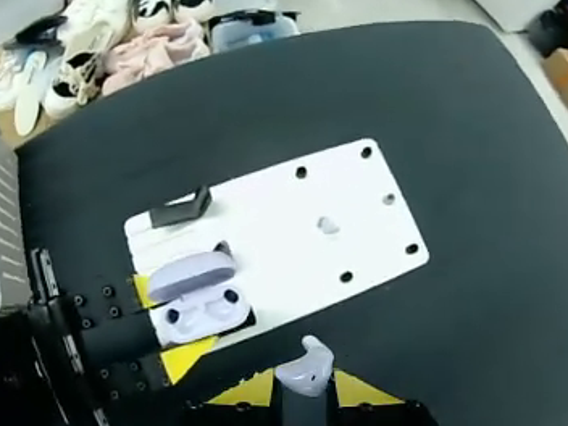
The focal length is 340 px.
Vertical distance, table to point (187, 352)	0.161 m
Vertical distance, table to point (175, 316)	0.164 m
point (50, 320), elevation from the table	0.173 m
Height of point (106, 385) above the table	0.159 m
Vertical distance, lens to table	0.347 m
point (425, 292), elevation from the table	0.000 m
